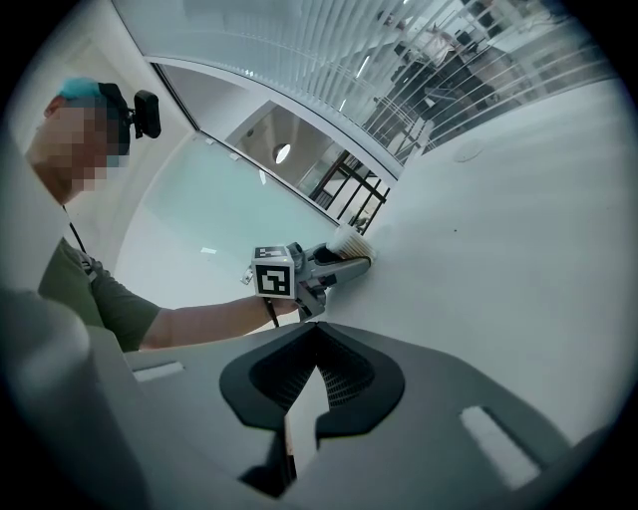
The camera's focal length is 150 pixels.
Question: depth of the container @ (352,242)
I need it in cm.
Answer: 24.6 cm

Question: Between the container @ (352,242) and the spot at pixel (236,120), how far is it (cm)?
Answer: 203.7 cm

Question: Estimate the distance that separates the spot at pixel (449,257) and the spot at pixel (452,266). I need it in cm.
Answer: 1.3 cm

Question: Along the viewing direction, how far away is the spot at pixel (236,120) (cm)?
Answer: 125.1 cm

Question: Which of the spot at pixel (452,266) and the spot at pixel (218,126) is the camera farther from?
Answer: The spot at pixel (218,126)

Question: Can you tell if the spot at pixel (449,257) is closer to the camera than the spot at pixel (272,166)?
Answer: Yes

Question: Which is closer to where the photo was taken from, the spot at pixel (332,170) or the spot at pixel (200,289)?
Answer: The spot at pixel (200,289)

